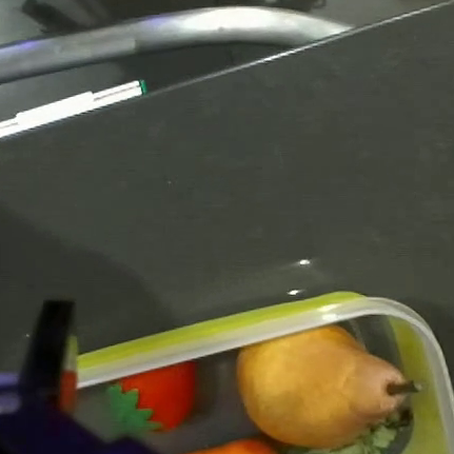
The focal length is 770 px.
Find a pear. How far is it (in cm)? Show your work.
Pixel: (315, 380)
Endpoints: (308, 329), (337, 447)
Apparent size = √((337 − 308)² + (447 − 329)²) = 122 px
Physical size ≈ 5.4 cm
Depth = focal length × physical size / apparent size = 770 × 5.4 / 122 = 34.1 cm
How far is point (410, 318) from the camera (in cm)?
34.6
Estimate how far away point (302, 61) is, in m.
0.400
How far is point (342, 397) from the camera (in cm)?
32.4
